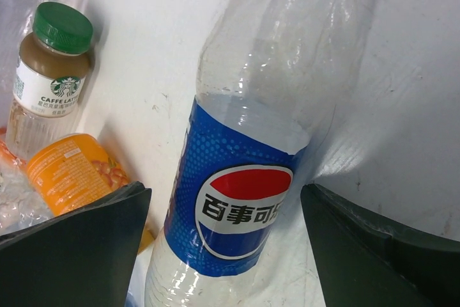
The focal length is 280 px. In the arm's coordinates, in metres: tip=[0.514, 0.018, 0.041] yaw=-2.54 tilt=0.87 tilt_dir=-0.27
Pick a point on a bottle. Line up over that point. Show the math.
Bottle: pixel (52, 67)
Spot straight below the gripper: (225, 187)
Offset right in the picture ≈ -0.169 m
Offset up in the picture ≈ 0.067 m
Picture right, in the arm's axes = (cos(yaw), sin(yaw)) = (cos(-2.54), sin(-2.54)) = (-0.824, -0.566)
Picture up, in the arm's axes = (-sin(yaw), cos(yaw)) = (0.566, -0.824)
Move = offset right × picture right + offset up × picture up = -0.169 × (-0.824, -0.566) + 0.067 × (0.566, -0.824) = (0.177, 0.040) m
Goal = tip + move = (0.514, 0.018) + (0.177, 0.040) = (0.691, 0.058) m
Distance to move = √(0.177² + 0.040²) = 0.181 m
Lined up before the move (within 0.02 m)? 0.181 ≥ 0.02, so no
